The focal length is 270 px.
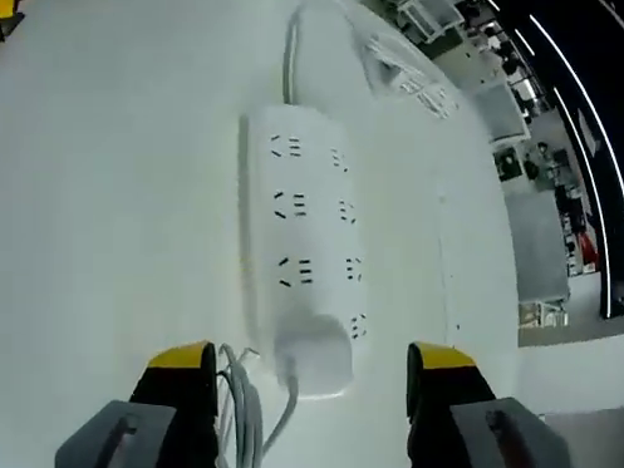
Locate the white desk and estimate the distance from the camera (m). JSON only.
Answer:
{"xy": [88, 207], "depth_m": 0.125}

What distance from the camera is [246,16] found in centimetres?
23.0

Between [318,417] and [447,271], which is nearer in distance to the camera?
[318,417]

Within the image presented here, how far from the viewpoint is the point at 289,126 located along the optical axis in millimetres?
196

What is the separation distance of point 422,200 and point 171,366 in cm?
34.7

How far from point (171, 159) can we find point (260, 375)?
16.8 cm

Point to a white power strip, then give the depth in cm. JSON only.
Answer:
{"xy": [299, 234], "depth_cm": 17.6}

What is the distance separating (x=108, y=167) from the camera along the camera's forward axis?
0.447 ft

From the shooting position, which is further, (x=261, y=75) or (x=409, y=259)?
(x=409, y=259)

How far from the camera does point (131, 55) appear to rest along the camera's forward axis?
0.149m

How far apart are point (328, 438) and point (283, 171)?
233 mm

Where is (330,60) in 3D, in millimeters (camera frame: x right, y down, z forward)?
(24, -226, 294)

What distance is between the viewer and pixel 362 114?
0.991 ft

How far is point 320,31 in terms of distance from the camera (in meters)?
0.302

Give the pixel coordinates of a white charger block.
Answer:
(317,356)

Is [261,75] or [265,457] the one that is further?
[261,75]

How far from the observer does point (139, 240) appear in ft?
0.474

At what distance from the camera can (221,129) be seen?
0.193 m

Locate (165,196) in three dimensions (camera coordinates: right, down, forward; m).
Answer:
(-0.099, -0.025, 0.159)

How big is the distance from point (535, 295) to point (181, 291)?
1128 mm
